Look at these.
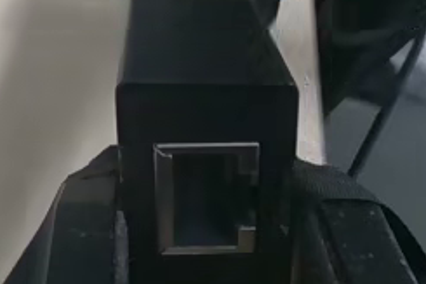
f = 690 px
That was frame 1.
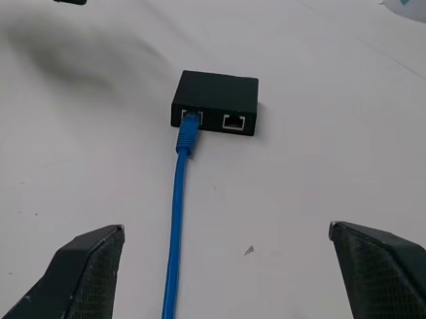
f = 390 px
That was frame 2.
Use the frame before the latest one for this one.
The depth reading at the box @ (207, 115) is 3 inches.
